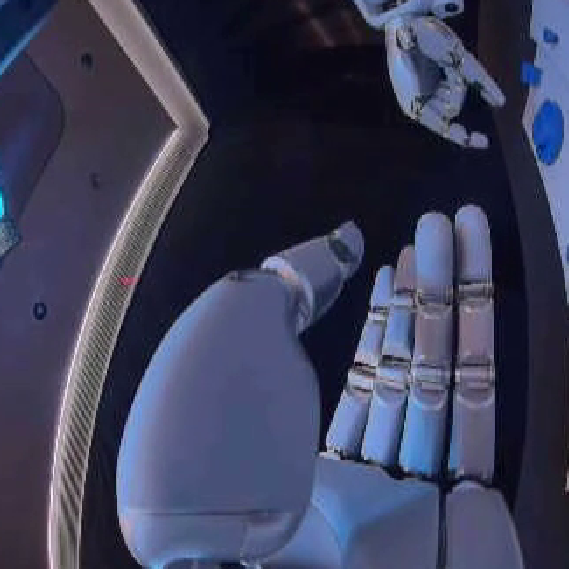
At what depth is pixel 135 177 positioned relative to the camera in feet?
4.747

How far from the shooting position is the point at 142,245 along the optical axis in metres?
1.484

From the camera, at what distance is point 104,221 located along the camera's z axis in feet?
4.101

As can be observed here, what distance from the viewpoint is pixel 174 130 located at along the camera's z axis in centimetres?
162.4

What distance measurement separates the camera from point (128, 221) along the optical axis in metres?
1.401

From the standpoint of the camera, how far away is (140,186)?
4.860 feet
